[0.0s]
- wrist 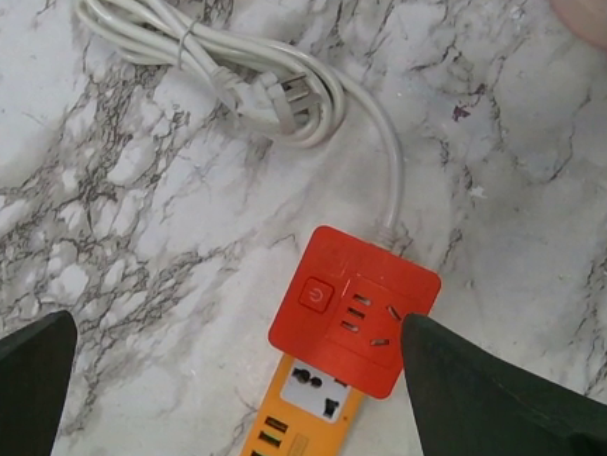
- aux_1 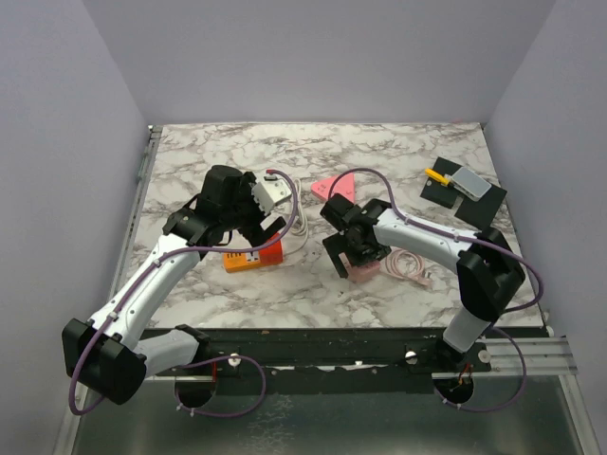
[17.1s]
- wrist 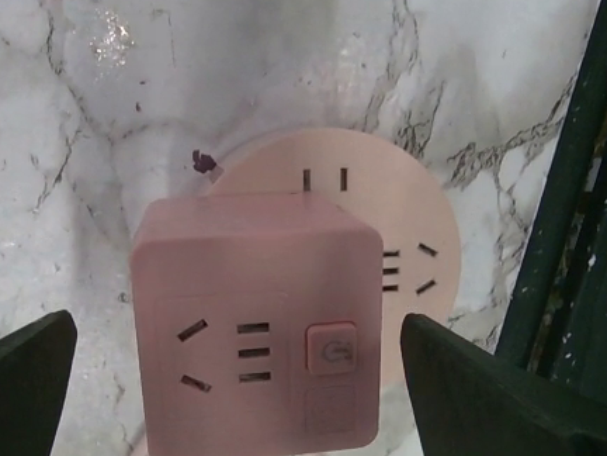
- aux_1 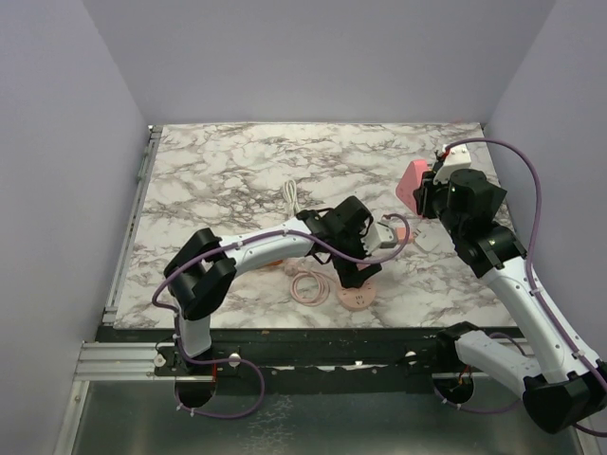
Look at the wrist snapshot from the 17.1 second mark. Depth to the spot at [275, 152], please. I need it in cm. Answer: 18.3 cm
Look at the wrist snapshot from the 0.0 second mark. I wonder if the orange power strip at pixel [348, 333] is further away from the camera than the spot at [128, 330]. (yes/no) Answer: no
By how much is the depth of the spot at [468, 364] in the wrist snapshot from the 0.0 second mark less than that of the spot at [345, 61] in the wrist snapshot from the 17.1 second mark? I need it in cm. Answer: 10.2 cm
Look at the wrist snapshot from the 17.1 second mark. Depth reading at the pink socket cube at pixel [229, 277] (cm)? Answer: 12.3 cm
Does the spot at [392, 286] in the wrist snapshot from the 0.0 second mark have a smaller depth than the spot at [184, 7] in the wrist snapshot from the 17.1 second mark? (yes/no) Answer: no
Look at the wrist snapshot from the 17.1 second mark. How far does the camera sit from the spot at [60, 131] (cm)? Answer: 19.2 cm
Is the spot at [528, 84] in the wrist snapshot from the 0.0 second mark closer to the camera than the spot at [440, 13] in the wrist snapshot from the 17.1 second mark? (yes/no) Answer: no
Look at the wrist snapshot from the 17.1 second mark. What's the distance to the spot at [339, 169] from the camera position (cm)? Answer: 18.8 cm
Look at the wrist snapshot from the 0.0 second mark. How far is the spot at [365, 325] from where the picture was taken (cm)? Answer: 23.7 cm
